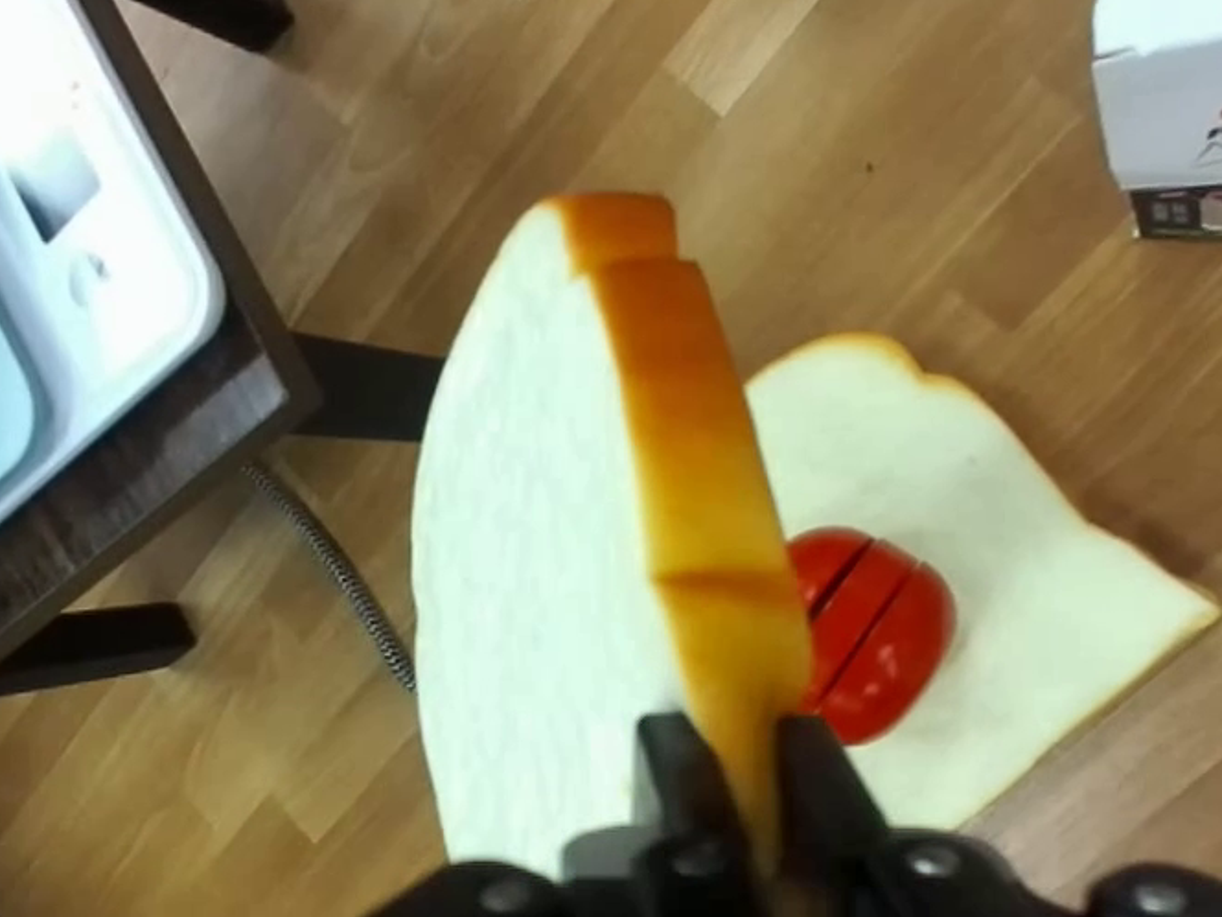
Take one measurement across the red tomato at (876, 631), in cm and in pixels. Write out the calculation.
True span: about 5.0 cm
Edge pixels: (868, 537), (886, 732)
Span in the image = sqrt((886 - 868)^2 + (732 - 537)^2) = 196 px
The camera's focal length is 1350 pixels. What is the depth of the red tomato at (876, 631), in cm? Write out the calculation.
Distance from the camera = focal length * true span / span in the image = 1350 * 5.0 / 196 = 34.4 cm
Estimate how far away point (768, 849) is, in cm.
15.8
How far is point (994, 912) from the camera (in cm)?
11.8
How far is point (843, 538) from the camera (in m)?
0.353
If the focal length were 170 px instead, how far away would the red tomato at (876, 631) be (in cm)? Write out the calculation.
Distance from the camera = focal length * true span / span in the image = 170 * 5.0 / 196 = 4.3 cm
